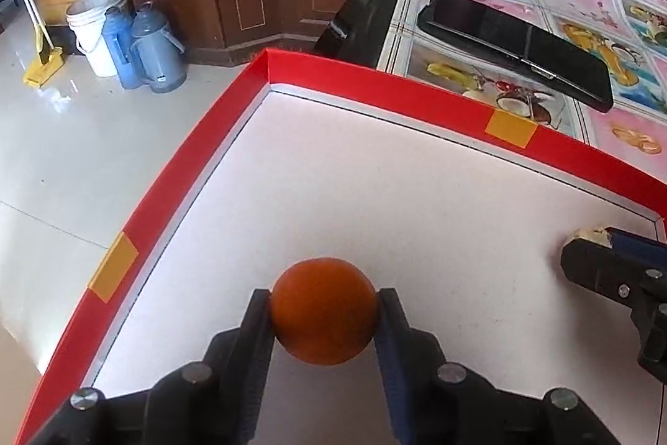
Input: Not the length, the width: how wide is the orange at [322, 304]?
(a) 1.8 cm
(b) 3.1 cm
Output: b
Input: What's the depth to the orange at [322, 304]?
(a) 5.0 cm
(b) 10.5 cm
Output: b
